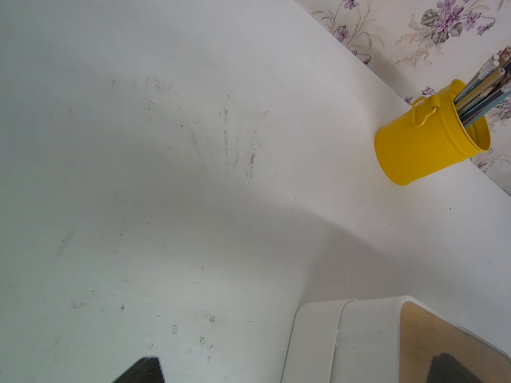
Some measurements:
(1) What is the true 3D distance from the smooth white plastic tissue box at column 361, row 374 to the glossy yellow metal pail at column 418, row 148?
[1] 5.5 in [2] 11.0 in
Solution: [2] 11.0 in
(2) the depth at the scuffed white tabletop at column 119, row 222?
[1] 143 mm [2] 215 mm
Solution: [2] 215 mm
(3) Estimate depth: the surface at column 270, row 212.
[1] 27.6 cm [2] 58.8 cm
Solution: [1] 27.6 cm
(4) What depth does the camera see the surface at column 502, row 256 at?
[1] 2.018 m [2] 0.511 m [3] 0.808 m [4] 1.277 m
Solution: [2] 0.511 m
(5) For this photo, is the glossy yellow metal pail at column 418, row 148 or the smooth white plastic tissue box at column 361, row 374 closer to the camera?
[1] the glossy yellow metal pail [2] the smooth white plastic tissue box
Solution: [2] the smooth white plastic tissue box
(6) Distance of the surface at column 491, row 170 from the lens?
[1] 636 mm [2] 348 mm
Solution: [1] 636 mm
